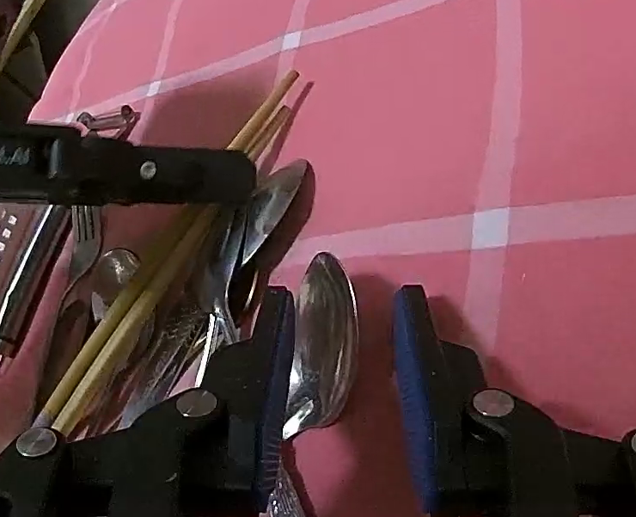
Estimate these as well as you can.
Estimate the distance that separates the spot at (332, 366) and the spot at (96, 173). [cm] Return JSON.
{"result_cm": 9.0}
Estimate the distance that separates the spot at (130, 147) and the spot at (267, 371). [cm] Return JSON.
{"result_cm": 10.1}
Estimate the distance that separates the spot at (590, 98) and the spot at (596, 44). [cm] Return JSON.
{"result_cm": 2.1}
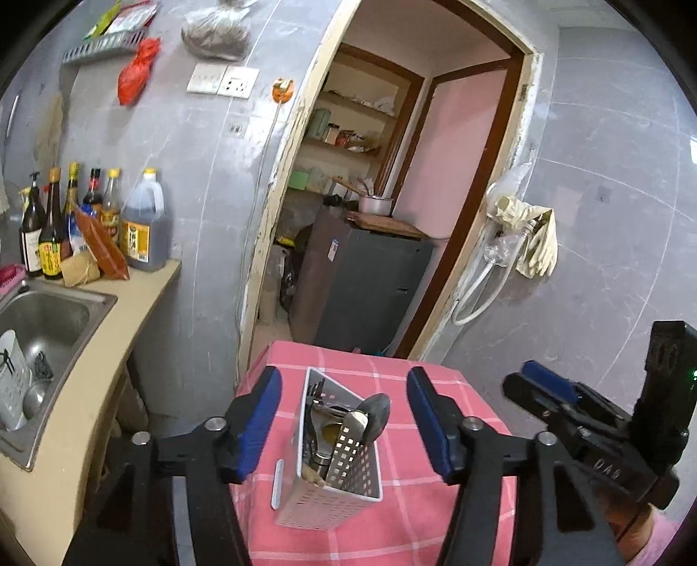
Estimate the distance that separates the spot at (131, 416) and the spot at (479, 99). [cm] Return JSON.
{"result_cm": 224.1}
Estimate the distance that separates the spot at (237, 126) and the spot at (164, 133). [cm] Return JSON.
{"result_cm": 19.8}
Estimate the distance that separates the spot at (404, 227) and the spot at (365, 219). [cm] Return JSON.
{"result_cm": 22.6}
